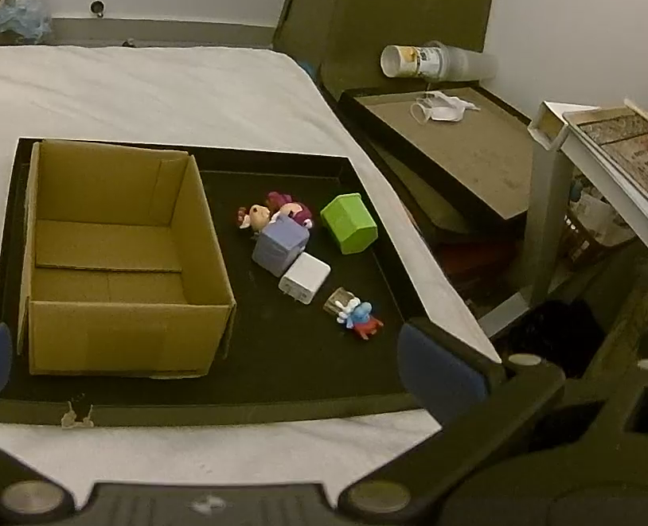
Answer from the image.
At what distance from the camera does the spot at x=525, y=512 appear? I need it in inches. approximately 2.4 in
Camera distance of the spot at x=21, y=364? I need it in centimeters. approximately 44.4 cm
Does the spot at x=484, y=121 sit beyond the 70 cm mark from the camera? yes
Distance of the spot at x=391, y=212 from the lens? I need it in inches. approximately 30.1 in
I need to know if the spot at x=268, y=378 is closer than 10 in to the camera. no
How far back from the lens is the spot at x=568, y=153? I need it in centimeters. approximately 61.9 cm
